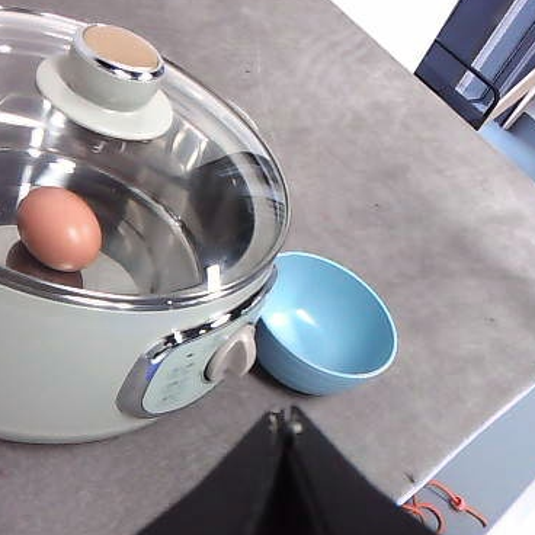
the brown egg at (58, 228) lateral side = left
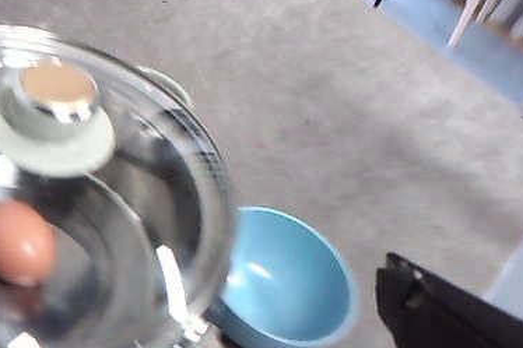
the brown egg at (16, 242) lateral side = left
